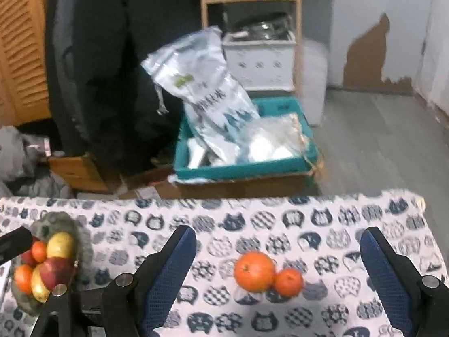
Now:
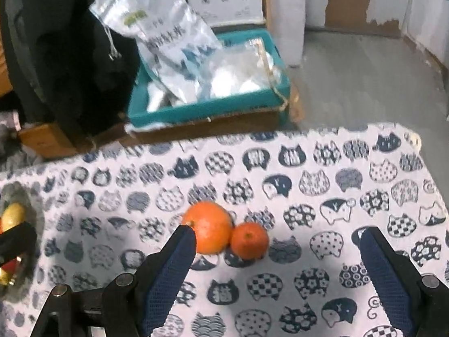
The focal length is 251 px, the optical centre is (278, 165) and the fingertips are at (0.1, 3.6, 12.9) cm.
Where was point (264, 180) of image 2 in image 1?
[299, 236]
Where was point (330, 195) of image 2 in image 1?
[350, 249]
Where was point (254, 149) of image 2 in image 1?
[291, 211]
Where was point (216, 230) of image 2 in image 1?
[264, 273]
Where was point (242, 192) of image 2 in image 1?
[281, 244]
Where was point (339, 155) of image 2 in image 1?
[359, 217]
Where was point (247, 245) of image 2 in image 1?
[288, 286]
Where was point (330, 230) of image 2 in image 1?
[350, 276]
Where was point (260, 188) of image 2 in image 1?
[296, 242]
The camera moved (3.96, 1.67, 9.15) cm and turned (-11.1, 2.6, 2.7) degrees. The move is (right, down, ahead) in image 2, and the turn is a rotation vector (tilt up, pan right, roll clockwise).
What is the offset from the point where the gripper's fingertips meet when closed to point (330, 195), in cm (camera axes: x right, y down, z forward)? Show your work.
Match in image 1: (350, 249)
Lens distortion: small
Corrected for the turn = (350, 249) rotated by (11.1, -2.6, -2.7) degrees = (338, 194)
Parallax in x = 338 − 330 = 8 px, too small to triangulate
Depth ≈ 33.5 cm
Right of the camera ≈ 7.1 cm
Down from the camera ≈ 4.1 cm
Offset = (right, down, depth) − fingertips = (7.1, 4.1, 33.5) − (0.1, 3.6, 12.9) = (7.0, 0.5, 20.6) cm
Is that point where the fingertips would close? no
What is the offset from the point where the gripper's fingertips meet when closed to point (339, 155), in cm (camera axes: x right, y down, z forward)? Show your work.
Match in image 1: (359, 217)
Lens distortion: small
Corrected for the turn = (359, 217) rotated by (11.1, -2.6, -2.7) degrees = (346, 164)
Parallax in y = 164 − 155 = 9 px, too small to triangulate
Depth ≈ 35.9 cm
Right of the camera ≈ 9.0 cm
Down from the camera ≈ -1.4 cm
Offset = (right, down, depth) − fingertips = (9.0, -1.4, 35.9) − (0.1, 3.6, 12.9) = (8.9, -5.0, 23.0) cm
Is that point where the fingertips would close? no
